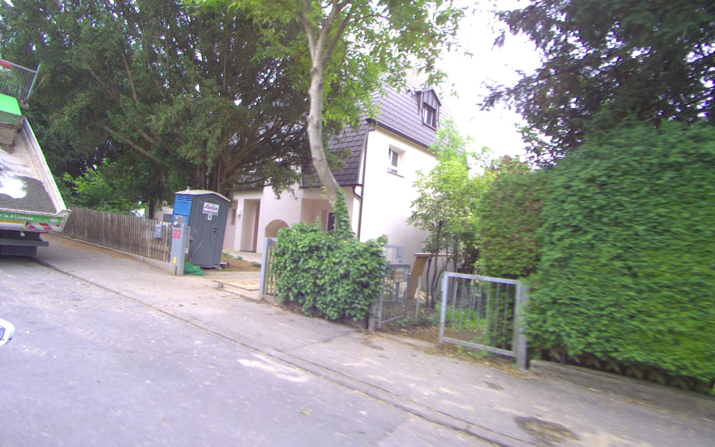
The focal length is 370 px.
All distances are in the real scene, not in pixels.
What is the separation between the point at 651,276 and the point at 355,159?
11.9m

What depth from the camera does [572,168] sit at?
474 cm

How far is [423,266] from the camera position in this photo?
1076 cm

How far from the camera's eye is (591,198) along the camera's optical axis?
4.27 m

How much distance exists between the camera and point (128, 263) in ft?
29.8

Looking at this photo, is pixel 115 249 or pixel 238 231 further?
pixel 238 231

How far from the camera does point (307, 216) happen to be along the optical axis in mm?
17208

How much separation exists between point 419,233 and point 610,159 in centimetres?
1438

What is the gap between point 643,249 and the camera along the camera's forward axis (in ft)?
13.2

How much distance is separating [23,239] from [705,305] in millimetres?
11057

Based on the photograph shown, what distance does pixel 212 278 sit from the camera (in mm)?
9347

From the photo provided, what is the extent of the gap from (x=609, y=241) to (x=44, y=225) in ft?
32.0

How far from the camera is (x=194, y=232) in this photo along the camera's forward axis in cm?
1026

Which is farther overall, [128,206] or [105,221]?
[128,206]

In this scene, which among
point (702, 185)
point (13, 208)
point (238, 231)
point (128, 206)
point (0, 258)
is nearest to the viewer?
point (702, 185)

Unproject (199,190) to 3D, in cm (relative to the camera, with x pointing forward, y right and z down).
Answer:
(1066, -464, -119)

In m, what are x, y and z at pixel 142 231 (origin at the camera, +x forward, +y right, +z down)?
(9.50, -5.60, -0.06)

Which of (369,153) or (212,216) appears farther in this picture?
(369,153)

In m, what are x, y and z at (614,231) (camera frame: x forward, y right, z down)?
(4.17, 2.90, -0.02)

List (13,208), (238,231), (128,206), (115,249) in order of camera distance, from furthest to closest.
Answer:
(238,231)
(128,206)
(115,249)
(13,208)

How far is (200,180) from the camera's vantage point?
11.5 m

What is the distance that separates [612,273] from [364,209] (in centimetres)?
1162

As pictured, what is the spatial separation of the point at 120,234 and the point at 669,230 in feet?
38.3
